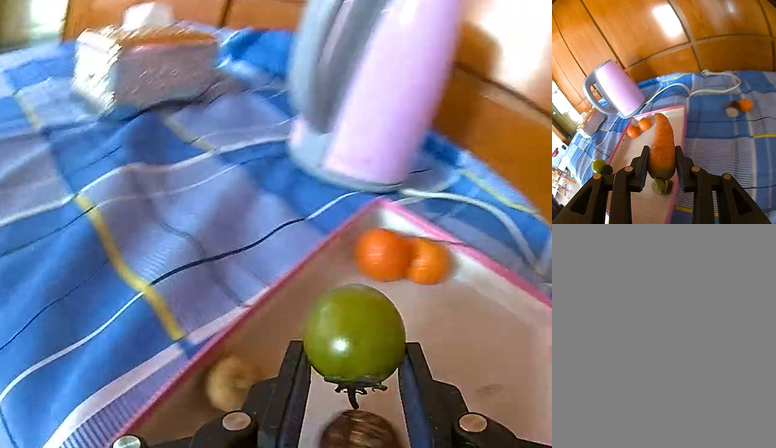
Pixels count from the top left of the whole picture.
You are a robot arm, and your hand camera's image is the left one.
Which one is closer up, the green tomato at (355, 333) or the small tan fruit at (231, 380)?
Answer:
green tomato
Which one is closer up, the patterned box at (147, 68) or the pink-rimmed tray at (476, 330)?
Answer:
pink-rimmed tray
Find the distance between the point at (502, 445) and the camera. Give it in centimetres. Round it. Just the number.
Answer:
5
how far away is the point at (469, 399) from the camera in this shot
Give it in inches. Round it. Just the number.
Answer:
7
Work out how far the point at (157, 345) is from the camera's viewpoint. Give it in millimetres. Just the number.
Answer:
171
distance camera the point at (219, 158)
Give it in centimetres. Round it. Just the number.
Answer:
36
